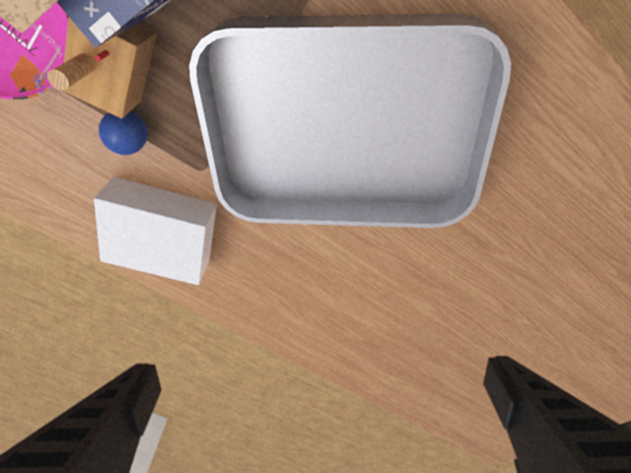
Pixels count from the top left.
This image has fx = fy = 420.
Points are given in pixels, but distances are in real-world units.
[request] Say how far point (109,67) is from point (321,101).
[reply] 179 mm
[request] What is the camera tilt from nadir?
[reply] 40 deg
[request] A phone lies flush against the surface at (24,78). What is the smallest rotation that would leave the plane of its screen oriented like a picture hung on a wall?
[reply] 56 deg
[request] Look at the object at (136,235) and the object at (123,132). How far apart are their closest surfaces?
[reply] 53 mm
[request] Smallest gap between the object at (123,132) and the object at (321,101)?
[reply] 64 mm
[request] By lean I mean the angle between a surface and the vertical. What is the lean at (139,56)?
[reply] 1 deg
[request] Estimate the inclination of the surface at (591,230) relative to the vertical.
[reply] 90 deg
